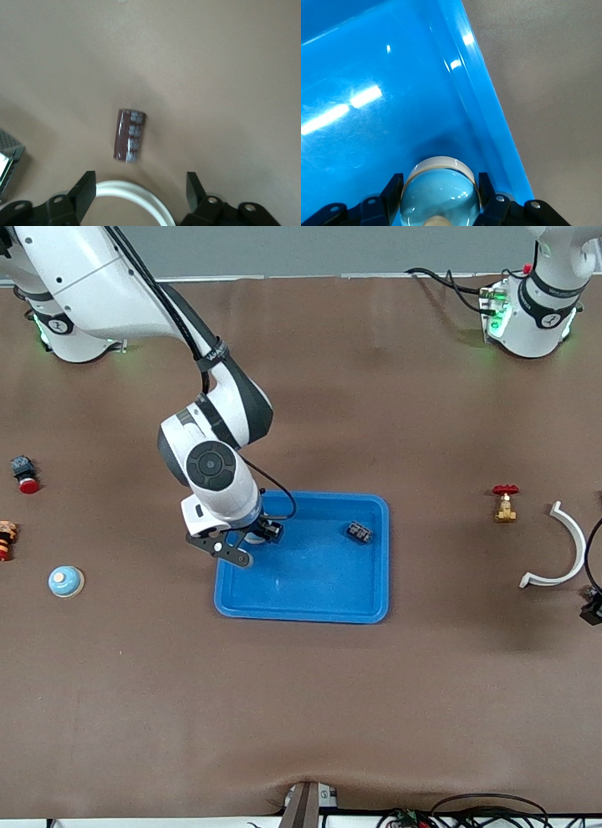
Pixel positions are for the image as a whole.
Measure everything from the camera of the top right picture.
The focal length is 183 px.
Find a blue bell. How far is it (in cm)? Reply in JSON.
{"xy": [441, 191], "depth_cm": 11.6}
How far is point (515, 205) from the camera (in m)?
0.111
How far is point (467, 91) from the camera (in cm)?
14.4
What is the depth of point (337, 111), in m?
0.160
